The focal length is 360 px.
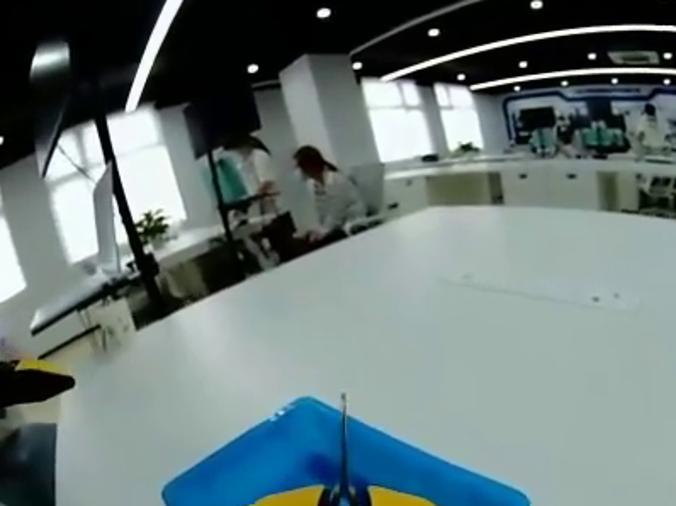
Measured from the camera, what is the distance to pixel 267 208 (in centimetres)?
226.3

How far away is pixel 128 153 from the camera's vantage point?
12.021ft

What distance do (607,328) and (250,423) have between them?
376mm

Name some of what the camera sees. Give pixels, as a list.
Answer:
- tweezers (343, 449)

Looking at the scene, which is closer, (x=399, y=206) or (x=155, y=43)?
(x=155, y=43)

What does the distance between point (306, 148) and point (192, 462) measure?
206.2cm

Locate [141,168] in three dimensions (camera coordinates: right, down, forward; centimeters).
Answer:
(-232.0, -109.8, 377.3)

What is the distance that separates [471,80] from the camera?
5961mm

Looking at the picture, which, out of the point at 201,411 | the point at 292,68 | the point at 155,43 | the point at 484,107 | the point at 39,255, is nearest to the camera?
the point at 201,411

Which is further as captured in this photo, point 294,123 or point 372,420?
point 294,123

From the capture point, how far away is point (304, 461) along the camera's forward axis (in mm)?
219

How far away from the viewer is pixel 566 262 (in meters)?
0.49

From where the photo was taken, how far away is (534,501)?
0.15m

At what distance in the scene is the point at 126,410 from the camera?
35.2 cm

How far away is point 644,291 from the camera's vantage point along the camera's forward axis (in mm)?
339

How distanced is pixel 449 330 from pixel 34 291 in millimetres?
4372

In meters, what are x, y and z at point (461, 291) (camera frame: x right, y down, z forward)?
(0.171, 0.050, 0.475)

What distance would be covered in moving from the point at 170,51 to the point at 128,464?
12.841 feet
